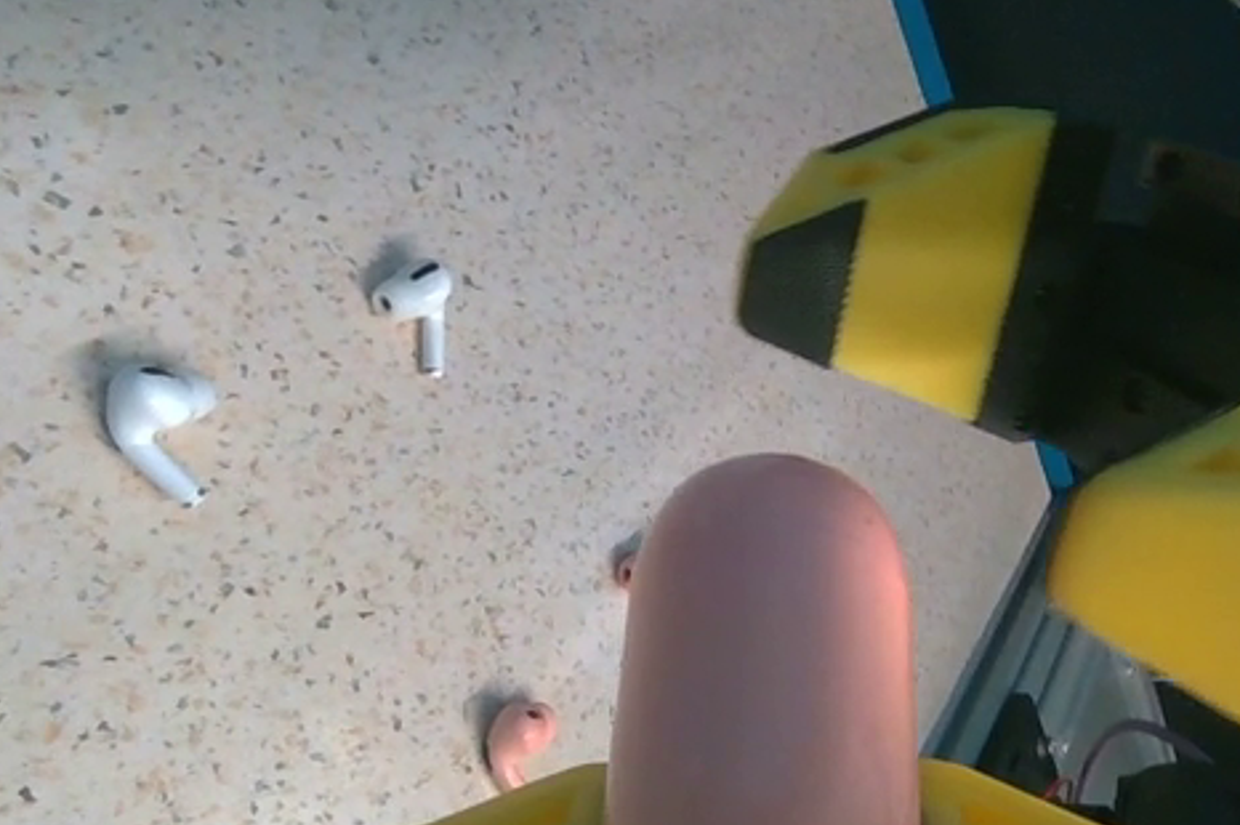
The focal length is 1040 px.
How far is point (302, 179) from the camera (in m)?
0.273
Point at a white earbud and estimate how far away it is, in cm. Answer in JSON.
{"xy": [147, 397], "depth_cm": 22.0}
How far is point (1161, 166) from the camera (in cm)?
19.1
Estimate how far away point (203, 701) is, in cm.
23.3
